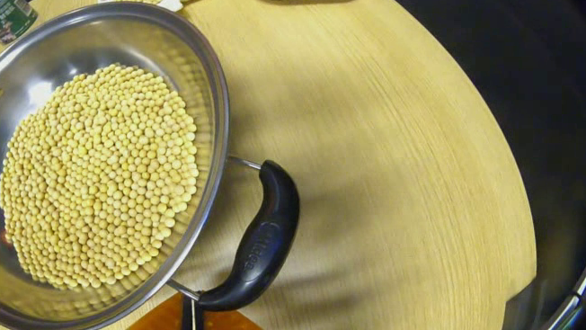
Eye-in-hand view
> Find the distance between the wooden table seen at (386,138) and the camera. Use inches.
About 8.1 inches.
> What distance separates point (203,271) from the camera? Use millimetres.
About 166 millimetres.
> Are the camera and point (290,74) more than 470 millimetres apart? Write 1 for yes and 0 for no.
0
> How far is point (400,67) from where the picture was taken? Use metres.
About 0.234 metres.
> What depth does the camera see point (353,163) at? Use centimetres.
About 19.7 centimetres.
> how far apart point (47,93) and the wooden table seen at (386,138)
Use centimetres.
About 28.7 centimetres.
